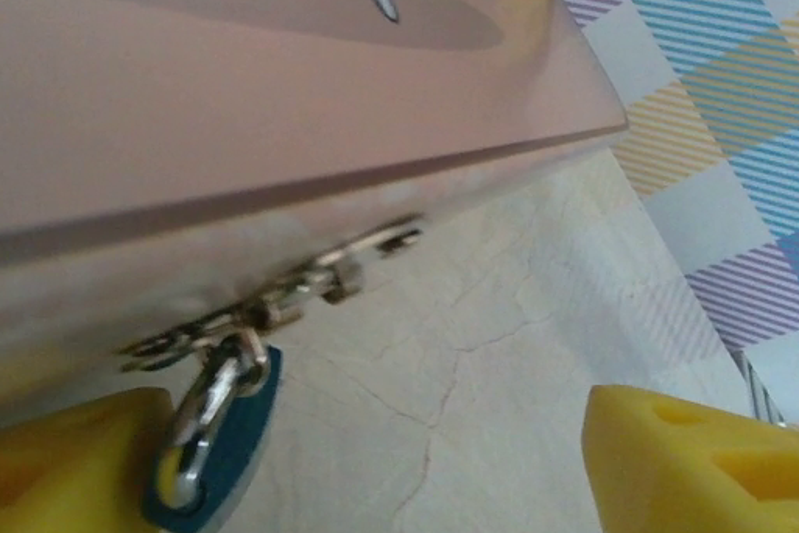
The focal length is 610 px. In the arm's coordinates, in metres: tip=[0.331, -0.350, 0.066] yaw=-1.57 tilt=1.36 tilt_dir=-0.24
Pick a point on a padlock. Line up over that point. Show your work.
Padlock: pixel (225, 490)
Spot straight below the gripper: (197, 492)
Gap right in the picture ~ -0.020 m (measured in the arm's xy plane; from this camera angle, the point appears right of the landing spot)
Gap up in the picture ~ -0.014 m
Picture right, in the arm's axes = (cos(yaw), sin(yaw)) = (cos(-1.57), sin(-1.57)) = (0.001, -1.000)
Picture up, in the arm's axes = (-sin(yaw), cos(yaw)) = (1.000, 0.001)
Move = gap right * picture right + gap up * picture up = -0.020 * (0.001, -1.000) + (-0.014) * (1.000, 0.001) = (-0.014, 0.020) m
Target = tip + move = (0.331, -0.350) + (-0.014, 0.020) = (0.317, -0.330) m
Distance to move = sqrt((-0.014)**2 + 0.020**2) = 0.024 m
Lined up before the move (within 0.02 m)? 0.024 >= 0.02, so no
